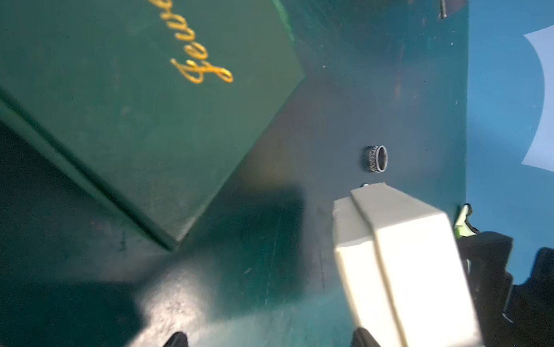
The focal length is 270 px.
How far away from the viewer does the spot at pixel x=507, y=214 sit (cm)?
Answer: Roughly 49.3 centimetres
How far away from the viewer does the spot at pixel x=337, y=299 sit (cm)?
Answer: Roughly 19.8 centimetres
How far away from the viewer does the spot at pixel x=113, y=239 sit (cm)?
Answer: Roughly 9.3 centimetres
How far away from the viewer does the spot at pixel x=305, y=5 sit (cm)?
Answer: Roughly 16.1 centimetres
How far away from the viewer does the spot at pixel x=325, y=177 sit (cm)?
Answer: Roughly 18.2 centimetres
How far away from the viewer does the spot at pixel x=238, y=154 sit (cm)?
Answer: Roughly 8.8 centimetres
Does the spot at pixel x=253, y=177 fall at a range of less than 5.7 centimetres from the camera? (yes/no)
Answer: No
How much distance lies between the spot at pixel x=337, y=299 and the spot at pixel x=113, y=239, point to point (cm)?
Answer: Roughly 16.0 centimetres
